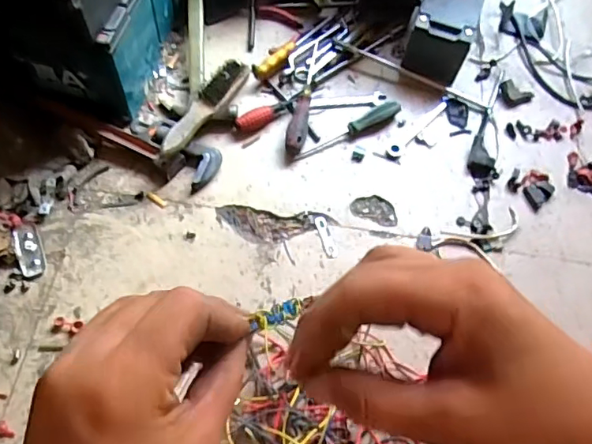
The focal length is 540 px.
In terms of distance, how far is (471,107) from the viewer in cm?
90.2

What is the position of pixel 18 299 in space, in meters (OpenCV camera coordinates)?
(-0.367, 0.102, 0.712)

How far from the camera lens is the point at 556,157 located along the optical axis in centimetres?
87.1

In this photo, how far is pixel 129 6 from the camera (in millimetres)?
758

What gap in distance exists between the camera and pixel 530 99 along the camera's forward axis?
36.28 inches

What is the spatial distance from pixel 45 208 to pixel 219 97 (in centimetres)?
30.0

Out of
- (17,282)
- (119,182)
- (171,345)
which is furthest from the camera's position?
(119,182)

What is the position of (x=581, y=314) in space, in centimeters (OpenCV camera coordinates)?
(40.0, 13.0, 75.3)

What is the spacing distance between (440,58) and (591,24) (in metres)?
0.355

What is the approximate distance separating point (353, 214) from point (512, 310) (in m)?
0.606

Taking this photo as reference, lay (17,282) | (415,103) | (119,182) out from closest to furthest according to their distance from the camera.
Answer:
(17,282) < (119,182) < (415,103)

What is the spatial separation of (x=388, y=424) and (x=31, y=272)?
65.9 centimetres

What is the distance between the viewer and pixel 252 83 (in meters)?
0.897

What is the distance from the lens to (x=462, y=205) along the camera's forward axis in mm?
823

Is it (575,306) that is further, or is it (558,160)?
(558,160)

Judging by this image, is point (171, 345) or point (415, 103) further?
point (415, 103)

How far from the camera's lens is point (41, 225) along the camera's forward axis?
76.0 cm

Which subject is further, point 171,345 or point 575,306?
point 575,306

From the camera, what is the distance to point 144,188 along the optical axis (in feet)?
2.637

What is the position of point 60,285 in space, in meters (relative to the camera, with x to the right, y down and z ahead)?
(-0.318, 0.086, 0.726)

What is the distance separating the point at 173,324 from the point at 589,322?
0.721 m

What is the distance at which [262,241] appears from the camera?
2.545ft

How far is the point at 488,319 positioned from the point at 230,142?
692 millimetres
